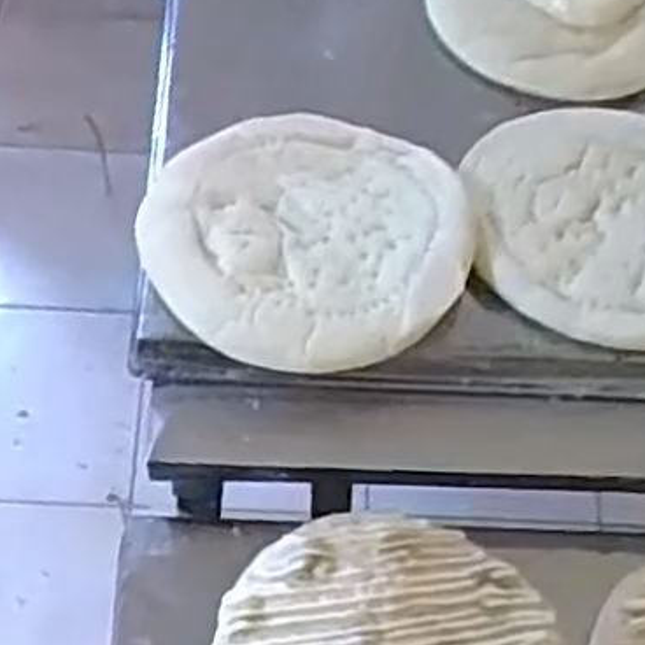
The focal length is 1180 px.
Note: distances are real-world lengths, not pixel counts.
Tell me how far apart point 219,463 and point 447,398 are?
14.7 cm

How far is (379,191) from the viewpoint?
0.76m

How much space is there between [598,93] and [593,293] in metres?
0.20

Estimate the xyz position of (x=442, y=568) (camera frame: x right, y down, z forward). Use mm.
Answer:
(69, 142, 674)

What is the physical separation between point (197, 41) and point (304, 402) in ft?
1.43

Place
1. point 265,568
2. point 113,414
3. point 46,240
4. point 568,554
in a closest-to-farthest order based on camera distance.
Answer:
point 265,568
point 568,554
point 113,414
point 46,240

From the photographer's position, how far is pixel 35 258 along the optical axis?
174.4 centimetres

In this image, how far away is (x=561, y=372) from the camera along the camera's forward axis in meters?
0.71

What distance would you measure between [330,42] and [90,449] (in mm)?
747

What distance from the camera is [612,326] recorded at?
71.6 centimetres

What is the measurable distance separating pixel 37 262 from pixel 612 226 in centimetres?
115.3

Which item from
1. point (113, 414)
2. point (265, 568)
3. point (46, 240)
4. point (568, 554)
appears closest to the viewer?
point (265, 568)

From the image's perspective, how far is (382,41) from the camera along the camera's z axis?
987mm

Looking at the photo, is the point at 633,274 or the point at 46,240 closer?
the point at 633,274

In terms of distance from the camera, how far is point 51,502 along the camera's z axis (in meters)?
1.49

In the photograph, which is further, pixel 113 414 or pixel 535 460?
pixel 113 414

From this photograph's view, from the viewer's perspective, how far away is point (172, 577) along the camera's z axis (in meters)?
0.70

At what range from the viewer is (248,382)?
0.71m

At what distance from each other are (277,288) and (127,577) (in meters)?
0.20

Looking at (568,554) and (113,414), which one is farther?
(113,414)

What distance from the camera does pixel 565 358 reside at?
0.72 metres

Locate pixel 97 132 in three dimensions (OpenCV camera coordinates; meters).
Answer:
(-0.349, -0.294, 1.831)

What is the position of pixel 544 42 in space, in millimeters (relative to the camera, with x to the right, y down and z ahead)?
(164, -206, 885)
